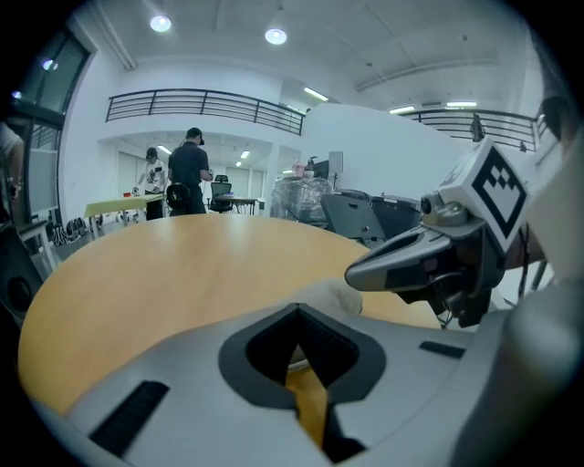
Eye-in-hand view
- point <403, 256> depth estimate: 10 centimetres.
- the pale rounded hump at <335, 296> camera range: 15 centimetres.
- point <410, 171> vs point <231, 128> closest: Point <410, 171>.
